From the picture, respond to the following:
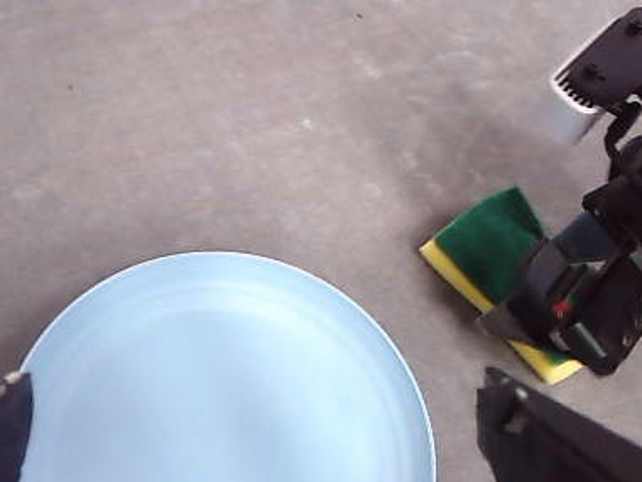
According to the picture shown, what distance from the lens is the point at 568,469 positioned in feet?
0.34

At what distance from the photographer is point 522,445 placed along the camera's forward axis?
0.380ft

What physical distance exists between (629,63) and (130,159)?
0.29 meters

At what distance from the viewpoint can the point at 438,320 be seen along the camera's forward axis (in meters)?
0.45

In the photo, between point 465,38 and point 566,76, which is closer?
point 566,76

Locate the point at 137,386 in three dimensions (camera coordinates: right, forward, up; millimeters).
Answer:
(-93, 383, -74)

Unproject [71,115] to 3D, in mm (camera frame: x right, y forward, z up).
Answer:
(-160, 484, 81)

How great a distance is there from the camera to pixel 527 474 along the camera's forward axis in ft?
0.38

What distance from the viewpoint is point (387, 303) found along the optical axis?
44.9 cm

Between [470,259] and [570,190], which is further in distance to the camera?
[570,190]

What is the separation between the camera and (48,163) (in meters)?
0.46

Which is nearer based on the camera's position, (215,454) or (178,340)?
(215,454)

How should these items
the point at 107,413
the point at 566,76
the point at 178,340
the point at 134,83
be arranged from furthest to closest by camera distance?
the point at 134,83, the point at 178,340, the point at 107,413, the point at 566,76

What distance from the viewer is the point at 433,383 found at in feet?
1.40

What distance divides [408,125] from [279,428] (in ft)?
0.81

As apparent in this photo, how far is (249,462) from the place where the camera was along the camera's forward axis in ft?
1.22

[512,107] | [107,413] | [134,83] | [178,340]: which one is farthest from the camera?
[512,107]

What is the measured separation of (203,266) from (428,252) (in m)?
0.13

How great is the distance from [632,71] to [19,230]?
32.0 centimetres

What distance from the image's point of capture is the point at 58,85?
49.6 cm

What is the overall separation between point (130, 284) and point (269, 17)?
27.0cm

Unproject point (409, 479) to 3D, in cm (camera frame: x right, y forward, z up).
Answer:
(4.2, 37.4, -11.5)

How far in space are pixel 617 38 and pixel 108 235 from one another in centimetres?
27.9
